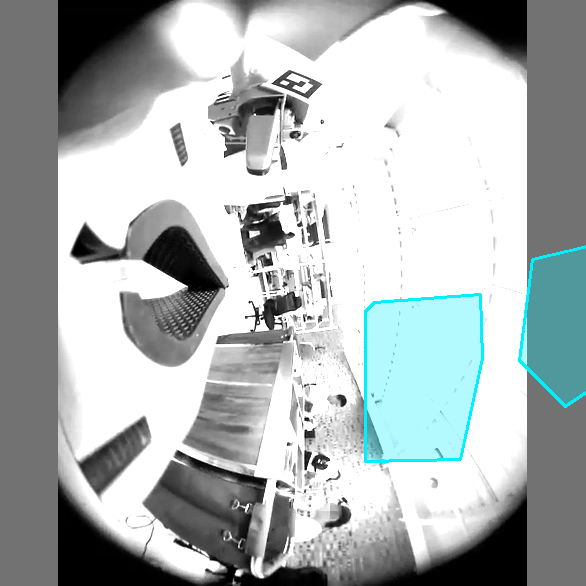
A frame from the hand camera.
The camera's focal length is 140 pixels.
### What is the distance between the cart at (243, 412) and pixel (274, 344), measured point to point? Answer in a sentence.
I'd say 19.3 inches.

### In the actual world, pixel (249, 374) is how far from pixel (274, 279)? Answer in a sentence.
The distance is about 150.9 inches.

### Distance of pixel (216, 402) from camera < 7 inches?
No.

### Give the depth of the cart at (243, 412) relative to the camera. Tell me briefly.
Looks like 15.9 inches.

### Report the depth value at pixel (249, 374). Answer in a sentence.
Its depth is about 24.3 inches.

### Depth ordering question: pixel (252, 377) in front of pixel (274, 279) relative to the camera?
Yes.

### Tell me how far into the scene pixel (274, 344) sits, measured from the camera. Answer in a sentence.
Pixel (274, 344) sits about 34.6 inches away.

